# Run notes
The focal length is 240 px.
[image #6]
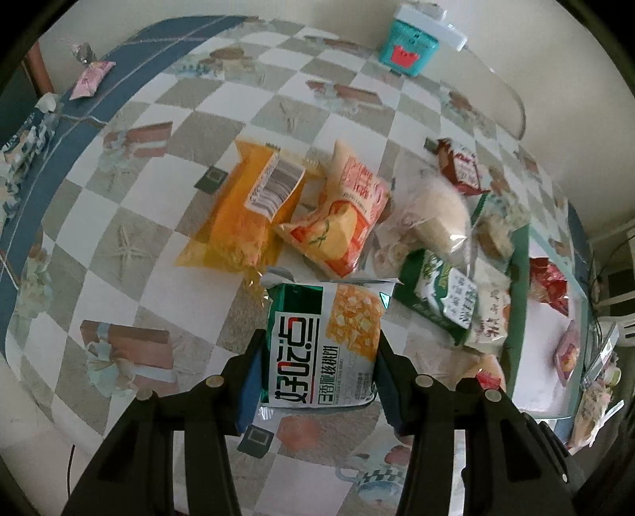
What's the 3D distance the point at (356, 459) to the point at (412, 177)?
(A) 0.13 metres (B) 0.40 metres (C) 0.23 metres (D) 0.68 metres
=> (C) 0.23 metres
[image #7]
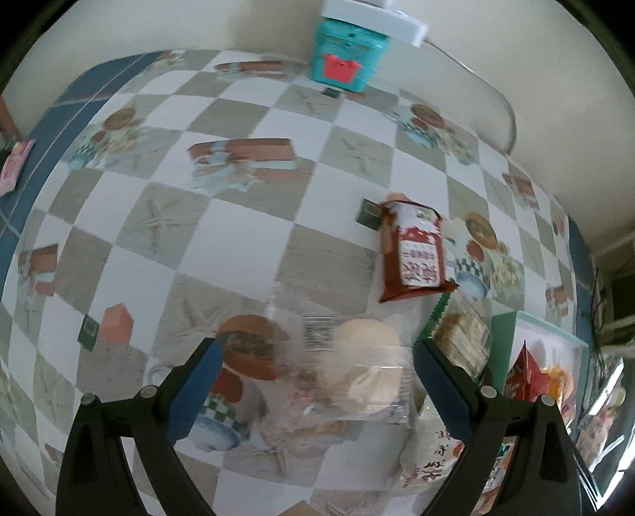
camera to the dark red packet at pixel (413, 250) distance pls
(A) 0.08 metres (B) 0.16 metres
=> (B) 0.16 metres
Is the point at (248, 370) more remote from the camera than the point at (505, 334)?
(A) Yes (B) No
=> (B) No
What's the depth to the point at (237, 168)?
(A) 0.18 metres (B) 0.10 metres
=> (A) 0.18 metres
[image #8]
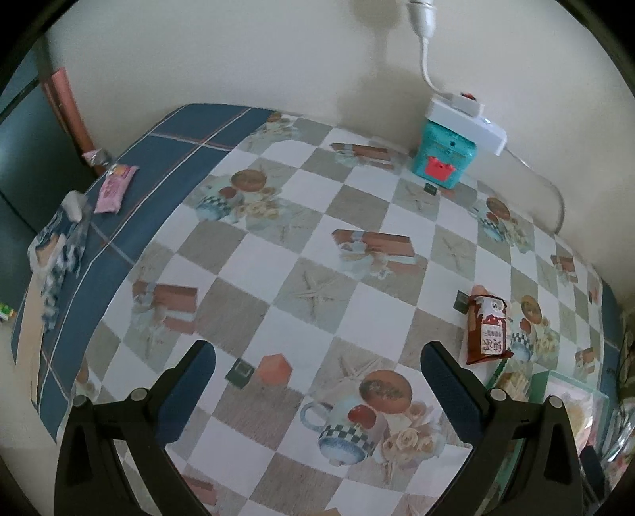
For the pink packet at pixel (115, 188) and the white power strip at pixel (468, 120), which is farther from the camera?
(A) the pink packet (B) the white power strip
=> (A) the pink packet
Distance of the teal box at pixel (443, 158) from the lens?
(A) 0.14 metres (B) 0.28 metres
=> (B) 0.28 metres
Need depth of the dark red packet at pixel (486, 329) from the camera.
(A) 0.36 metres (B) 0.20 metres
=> (B) 0.20 metres
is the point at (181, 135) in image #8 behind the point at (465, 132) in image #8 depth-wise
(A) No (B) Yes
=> (B) Yes
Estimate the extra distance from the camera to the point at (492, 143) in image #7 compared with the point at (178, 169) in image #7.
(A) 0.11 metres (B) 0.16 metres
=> (A) 0.11 metres
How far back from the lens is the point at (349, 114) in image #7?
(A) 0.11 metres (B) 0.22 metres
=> (B) 0.22 metres
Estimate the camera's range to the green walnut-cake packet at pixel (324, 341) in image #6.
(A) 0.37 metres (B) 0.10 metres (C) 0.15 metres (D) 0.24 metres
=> (B) 0.10 metres
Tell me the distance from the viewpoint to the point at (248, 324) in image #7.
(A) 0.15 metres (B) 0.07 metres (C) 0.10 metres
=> (A) 0.15 metres
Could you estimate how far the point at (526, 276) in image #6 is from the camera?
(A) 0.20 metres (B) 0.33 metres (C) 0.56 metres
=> (A) 0.20 metres
